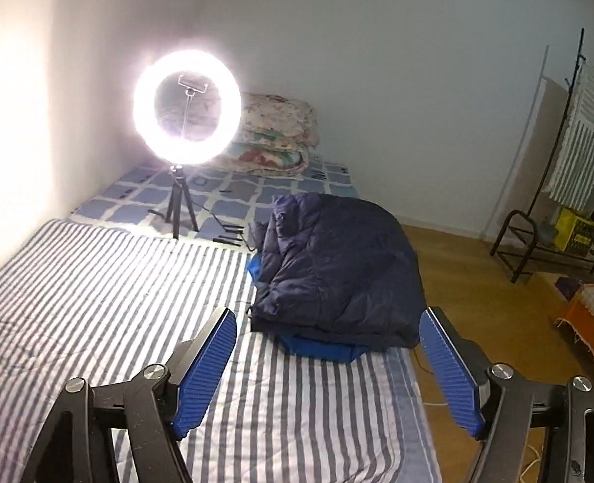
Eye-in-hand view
Query: If you stretched a string from the striped bed cover near 89,296 straight to the blue garment near 319,346, how long would it be?
A: 0.11 m
B: 0.43 m
C: 0.22 m
Result: B
Query: Find the real distance, not the image one, between the point at 323,43 and the folded navy puffer jacket near 339,263.
A: 0.35 m
B: 0.57 m
C: 1.50 m
D: 0.92 m
Result: C
Query: How far does the striped bed cover near 89,296 lie from the point of view of this shot?
A: 0.96 m
B: 0.47 m
Result: B
Query: Next: the folded navy puffer jacket near 339,263 or the folded floral quilt near 276,130, which is closer to the camera?
A: the folded navy puffer jacket
B: the folded floral quilt
Result: A
Query: the blue garment near 319,346 or the point at 462,187 nearer to camera
A: the point at 462,187
B: the blue garment near 319,346
Result: B
Query: Report the depth value at the point at 267,86.
A: 2.60 m
B: 1.56 m
Result: B
Query: How much distance lies between the point at 498,150 and the folded floral quilt near 276,130, point to point?
A: 6.08 m
B: 3.80 m
C: 1.49 m
D: 2.38 m
Result: C
